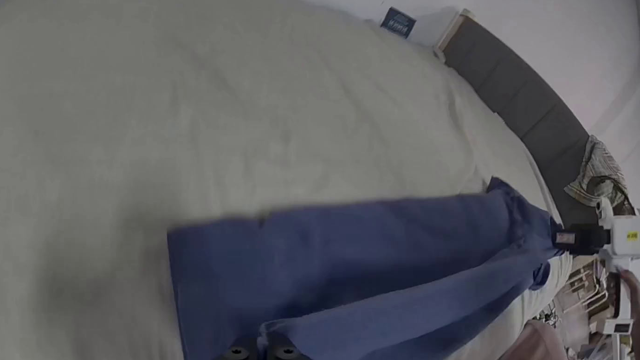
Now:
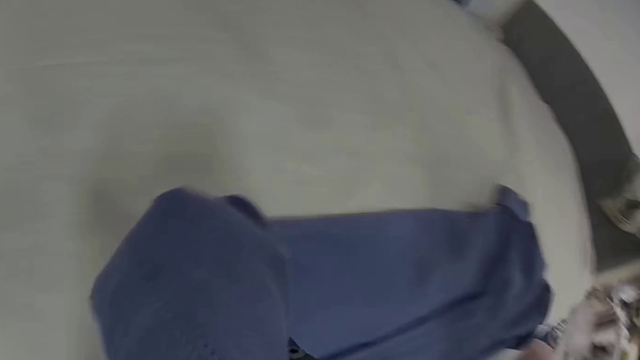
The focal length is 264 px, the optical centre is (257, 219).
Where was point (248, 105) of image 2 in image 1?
[240, 118]
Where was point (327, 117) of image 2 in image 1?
[308, 128]
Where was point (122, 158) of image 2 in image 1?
[132, 157]
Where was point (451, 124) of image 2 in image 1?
[414, 134]
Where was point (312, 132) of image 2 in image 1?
[296, 139]
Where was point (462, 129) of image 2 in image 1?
[425, 137]
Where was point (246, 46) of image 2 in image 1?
[233, 75]
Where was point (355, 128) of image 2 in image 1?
[332, 137]
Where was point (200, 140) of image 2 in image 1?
[202, 144]
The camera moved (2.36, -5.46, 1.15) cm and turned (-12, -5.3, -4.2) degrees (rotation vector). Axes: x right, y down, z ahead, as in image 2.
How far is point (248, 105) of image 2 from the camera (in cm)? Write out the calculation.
Match in image 1: (240, 118)
Lens distortion: too large to triangulate
Depth by eye ≈ 22.4 cm
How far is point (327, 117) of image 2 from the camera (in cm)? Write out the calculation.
Match in image 1: (308, 128)
Lens distortion: too large to triangulate
Depth by eye ≈ 24.1 cm
